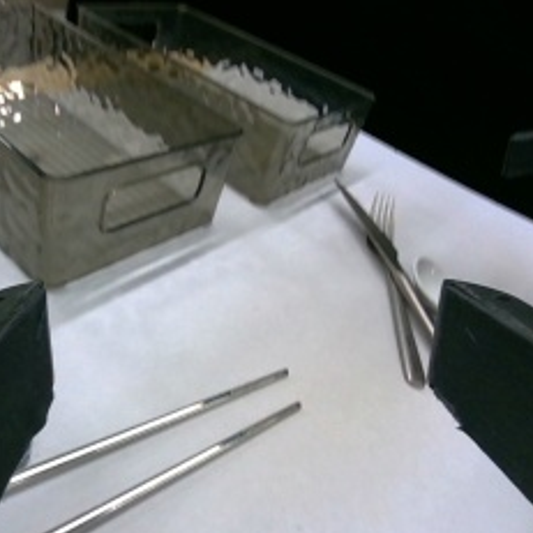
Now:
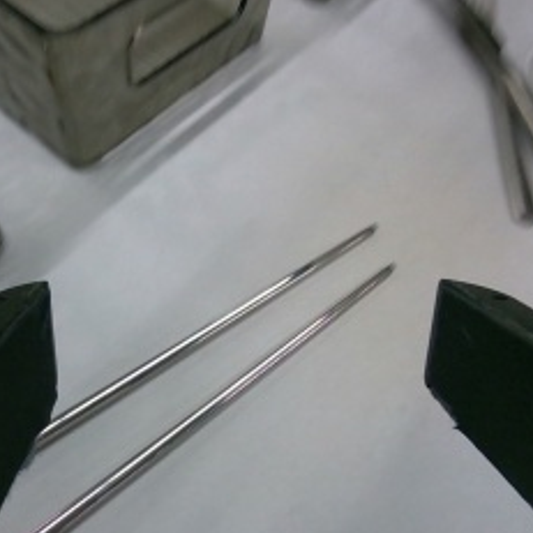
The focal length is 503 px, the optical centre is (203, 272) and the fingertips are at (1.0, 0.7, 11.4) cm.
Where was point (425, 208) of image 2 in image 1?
[331, 362]
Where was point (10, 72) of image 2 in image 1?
[8, 206]
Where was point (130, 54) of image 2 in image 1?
[105, 207]
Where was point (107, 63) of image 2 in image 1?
[85, 210]
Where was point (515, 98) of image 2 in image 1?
[408, 290]
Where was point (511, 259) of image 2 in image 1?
[402, 412]
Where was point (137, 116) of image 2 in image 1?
[102, 257]
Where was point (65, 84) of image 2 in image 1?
[50, 218]
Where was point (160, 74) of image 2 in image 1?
[125, 229]
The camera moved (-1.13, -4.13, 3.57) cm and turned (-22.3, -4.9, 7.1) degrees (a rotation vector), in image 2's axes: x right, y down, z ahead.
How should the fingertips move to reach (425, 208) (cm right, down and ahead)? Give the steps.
In image 1: (331, 362)
Lens distortion: small
Corrected for the turn = (331, 362) rotated by (22.3, 4.9, -7.1) degrees = (379, 144)
Parallax in y = 144 - 208 = -64 px
Pixels from centre = 144 - 272 = -128 px
Depth = (focal length * move down - pixels from centre * move ahead) / parallax = (503 * (-4.13) - (-128) * 3.57) / (-64) = (-2077.39 - (-456.96)) / (-64) = -1620.43 / (-64) = 25.3 cm
Right of the camera = (x - centre x) * depth / focal length = (425 - 203) * 25.3 / 503 = 11.2 cm
Down from the camera = (y - centre y) * depth / focal length = (208 - 272) * 25.3 / 503 = -3.2 cm
Offset = (right, down, depth) - fingertips = (11.2, -3.2, 25.3) - (1.0, 0.7, 11.4) = (10.2, -3.9, 13.9) cm
If I closed now, would that point be between the fingertips? no
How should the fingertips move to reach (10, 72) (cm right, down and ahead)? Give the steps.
In image 1: (8, 206)
Lens distortion: small
Corrected for the turn = (8, 206) rotated by (22.3, 4.9, -7.1) degrees = (15, 17)
Parallax in y = 17 - 72 = -55 px
Pixels from centre = 17 - 272 = -255 px
Depth = (focal length * move down - pixels from centre * move ahead) / parallax = (503 * (-4.13) - (-255) * 3.57) / (-55) = (-2077.39 - (-910.35)) / (-55) = -1167.04 / (-55) = 21.2 cm
Right of the camera = (x - centre x) * depth / focal length = (10 - 203) * 21.2 / 503 = -8.1 cm
Down from the camera = (y - centre y) * depth / focal length = (72 - 272) * 21.2 / 503 = -8.4 cm
Offset = (right, down, depth) - fingertips = (-8.1, -8.4, 21.2) - (1.0, 0.7, 11.4) = (-9.1, -9.1, 9.8) cm
If I closed now, would that point be between the fingertips? no
